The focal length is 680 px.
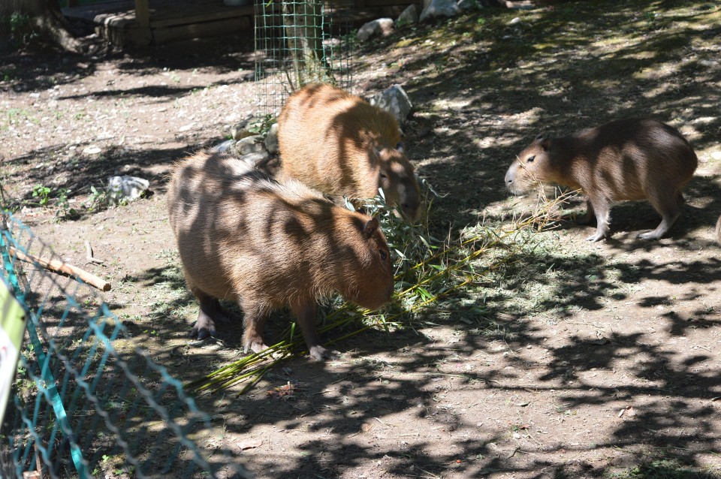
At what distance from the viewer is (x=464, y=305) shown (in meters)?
5.11

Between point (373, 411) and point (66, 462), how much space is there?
1.66 metres

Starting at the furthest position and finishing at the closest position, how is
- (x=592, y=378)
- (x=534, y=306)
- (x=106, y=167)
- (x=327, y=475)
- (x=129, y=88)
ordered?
(x=129, y=88) → (x=106, y=167) → (x=534, y=306) → (x=592, y=378) → (x=327, y=475)

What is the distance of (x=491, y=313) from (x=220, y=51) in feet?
32.3

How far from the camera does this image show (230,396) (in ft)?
13.6

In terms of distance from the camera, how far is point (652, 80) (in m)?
7.92

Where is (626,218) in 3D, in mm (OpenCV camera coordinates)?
(2404, -186, 6125)

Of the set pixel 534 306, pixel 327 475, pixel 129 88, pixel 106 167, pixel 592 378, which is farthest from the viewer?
pixel 129 88

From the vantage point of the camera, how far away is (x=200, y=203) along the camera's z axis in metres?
4.68

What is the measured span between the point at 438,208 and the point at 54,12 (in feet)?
35.2

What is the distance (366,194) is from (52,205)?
3.59 meters

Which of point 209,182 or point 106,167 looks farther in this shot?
point 106,167

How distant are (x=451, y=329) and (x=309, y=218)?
1294mm

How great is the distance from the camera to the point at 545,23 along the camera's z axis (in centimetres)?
1004

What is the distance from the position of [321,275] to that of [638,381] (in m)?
2.04

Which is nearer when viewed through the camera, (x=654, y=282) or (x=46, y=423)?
(x=46, y=423)

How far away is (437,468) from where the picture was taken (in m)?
3.41

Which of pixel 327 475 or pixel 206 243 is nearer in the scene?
pixel 327 475

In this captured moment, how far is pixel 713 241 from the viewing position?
539 cm

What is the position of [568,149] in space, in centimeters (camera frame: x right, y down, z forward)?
(182, -79, 594)

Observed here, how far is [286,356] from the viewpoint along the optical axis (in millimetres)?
4617

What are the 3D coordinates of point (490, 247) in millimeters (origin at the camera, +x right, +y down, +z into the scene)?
(1106, 67, 5758)

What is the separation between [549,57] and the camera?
907cm
